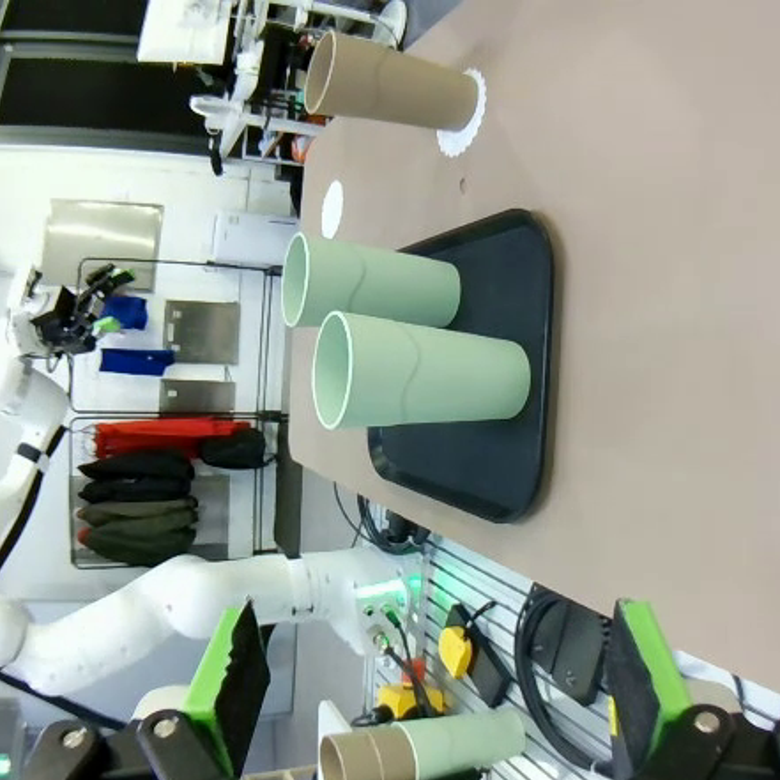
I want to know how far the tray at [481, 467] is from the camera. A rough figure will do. ~57 cm
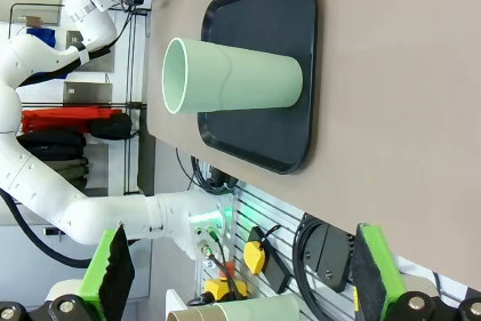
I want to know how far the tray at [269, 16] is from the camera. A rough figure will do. ~58 cm
